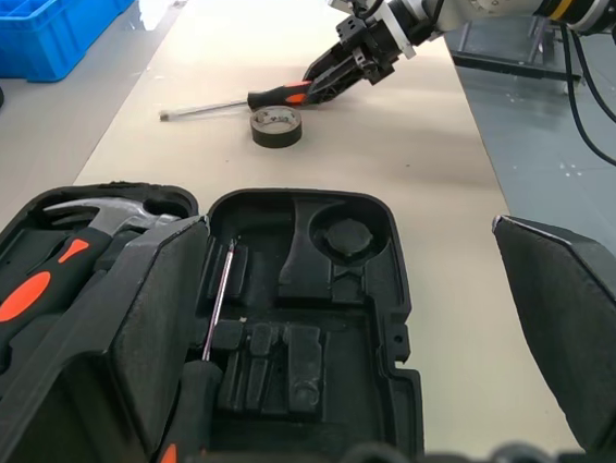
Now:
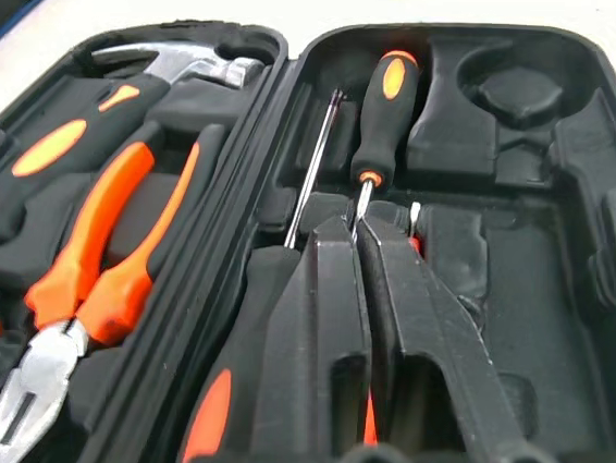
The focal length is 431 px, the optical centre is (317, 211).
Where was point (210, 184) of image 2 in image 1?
hidden
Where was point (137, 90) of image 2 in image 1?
[87, 244]
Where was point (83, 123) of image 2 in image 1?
[47, 274]
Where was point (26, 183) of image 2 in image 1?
[8, 326]
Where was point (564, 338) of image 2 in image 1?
[365, 397]
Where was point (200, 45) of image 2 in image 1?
[132, 201]
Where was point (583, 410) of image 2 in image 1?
[372, 437]
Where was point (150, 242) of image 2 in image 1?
hidden
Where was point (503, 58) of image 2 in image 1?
[339, 212]
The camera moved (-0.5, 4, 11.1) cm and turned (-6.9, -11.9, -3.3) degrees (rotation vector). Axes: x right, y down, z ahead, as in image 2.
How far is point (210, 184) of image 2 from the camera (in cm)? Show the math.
Match in image 1: hidden, so can't triangulate
Estimated depth ≈ 16.8 cm
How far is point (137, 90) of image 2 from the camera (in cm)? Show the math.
Match in image 1: (87, 244)
Lens distortion: small
With the camera's turn undone = (87, 244) rotated by (6.9, 11.9, 3.3) degrees = (192, 182)
Disparity in y = 182 − 90 = 92 px
Pixels from centre = 182 − 211 = -29 px
Depth = (focal length × move down − pixels from centre × move ahead) ÷ disparity = (431 × 4 − (-29) × 11.1) ÷ 92 = (1724 − (-321.9)) ÷ 92 = 2045.9 ÷ 92 = 22.2 cm
